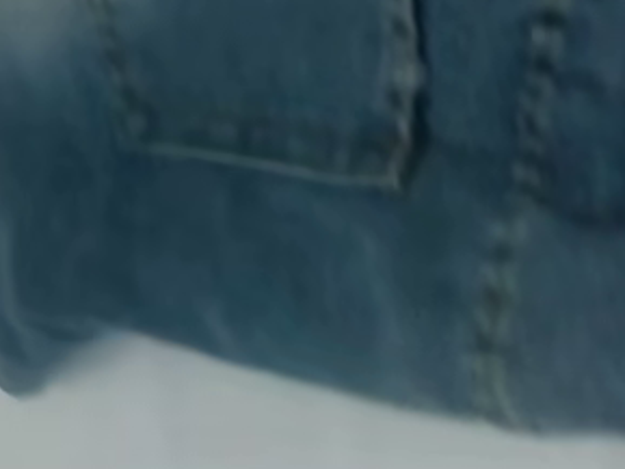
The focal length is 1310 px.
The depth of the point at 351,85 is 264 mm.
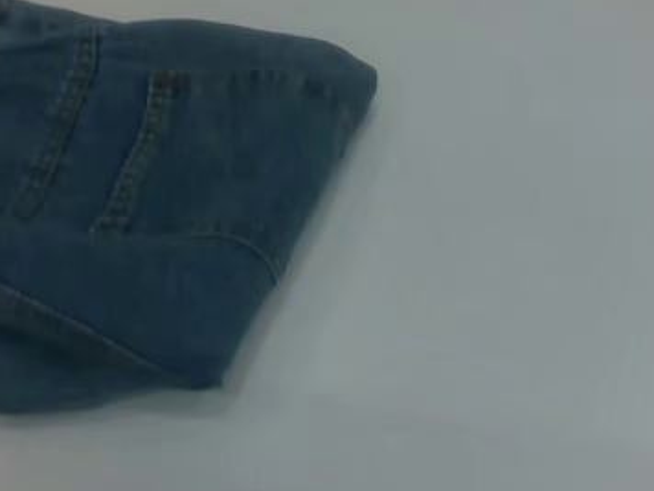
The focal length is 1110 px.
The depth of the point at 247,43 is 632 mm.
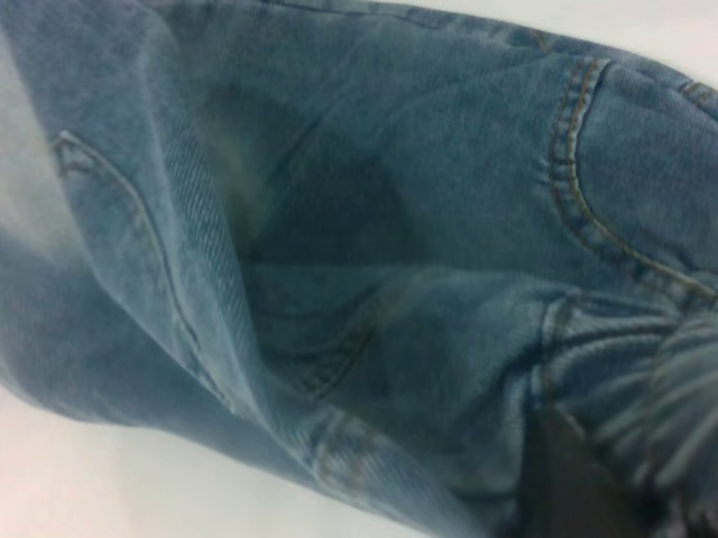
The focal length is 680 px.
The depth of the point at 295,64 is 322 mm.
